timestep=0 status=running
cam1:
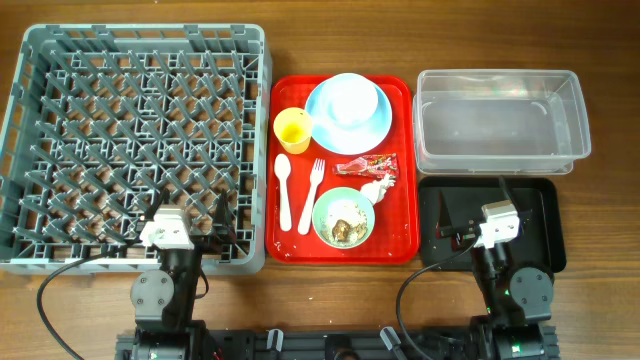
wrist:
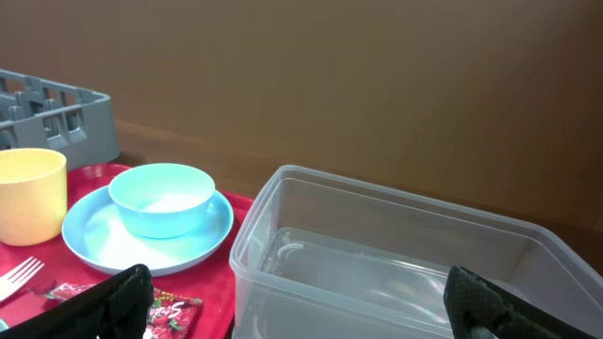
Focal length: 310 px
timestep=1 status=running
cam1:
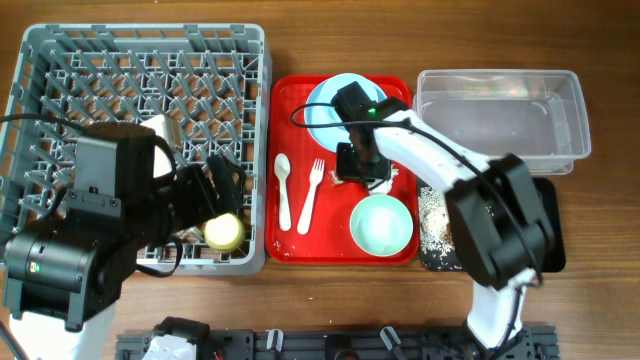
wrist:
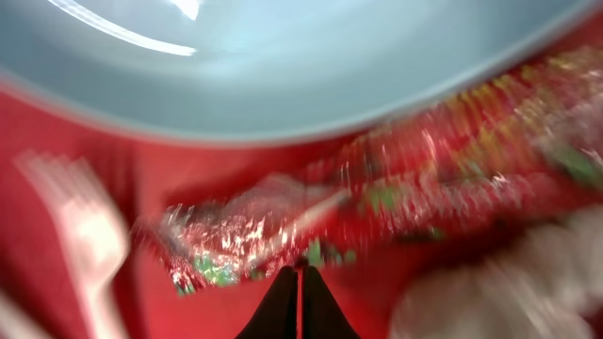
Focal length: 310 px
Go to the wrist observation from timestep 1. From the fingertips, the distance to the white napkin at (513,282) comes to 6.2 cm.
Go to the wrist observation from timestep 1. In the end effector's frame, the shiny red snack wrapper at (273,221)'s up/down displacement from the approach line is 1.8 cm up.
